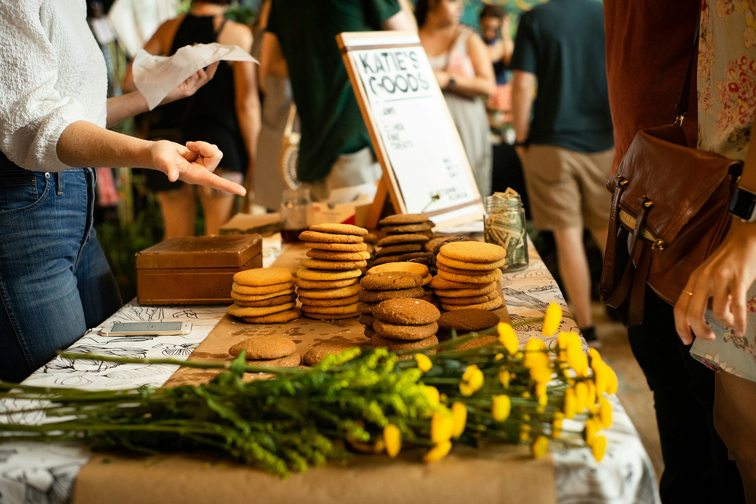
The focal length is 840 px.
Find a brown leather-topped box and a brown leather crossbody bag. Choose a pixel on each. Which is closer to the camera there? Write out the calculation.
Brown leather-topped box: pixel (195, 269), depth ~ 126.6 cm
Brown leather crossbody bag: pixel (664, 214), depth ~ 101.2 cm
Depths: 101.2 < 126.6
Closer: brown leather crossbody bag
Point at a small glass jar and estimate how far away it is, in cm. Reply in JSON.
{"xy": [507, 227], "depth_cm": 136.1}
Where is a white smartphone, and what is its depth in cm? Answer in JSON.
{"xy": [145, 329], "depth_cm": 114.1}
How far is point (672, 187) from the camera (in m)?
1.009
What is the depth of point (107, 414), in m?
0.862
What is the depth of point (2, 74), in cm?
105.5
